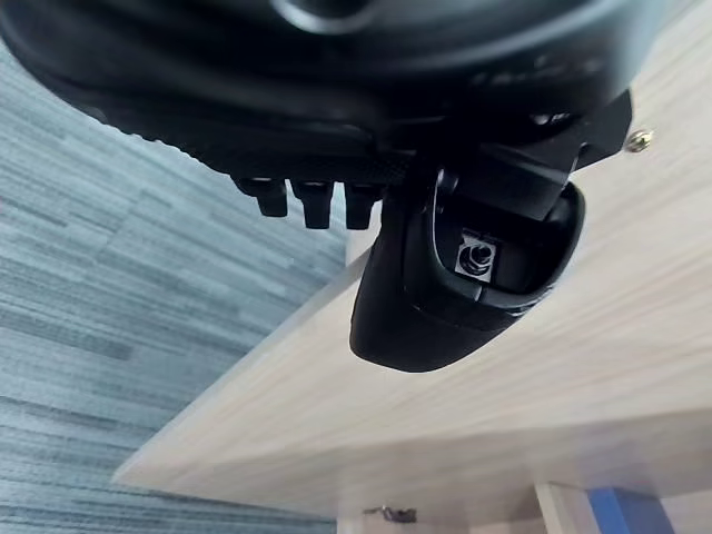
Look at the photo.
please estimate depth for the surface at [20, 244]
59.8 centimeters
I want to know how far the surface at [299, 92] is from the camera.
4.9 centimeters
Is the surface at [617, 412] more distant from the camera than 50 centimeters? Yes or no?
no
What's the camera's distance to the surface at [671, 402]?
23.0 centimeters
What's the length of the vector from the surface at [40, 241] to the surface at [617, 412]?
89.7 centimeters
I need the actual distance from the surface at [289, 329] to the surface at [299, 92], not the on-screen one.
17.0 centimeters
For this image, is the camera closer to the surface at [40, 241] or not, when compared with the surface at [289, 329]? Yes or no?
no
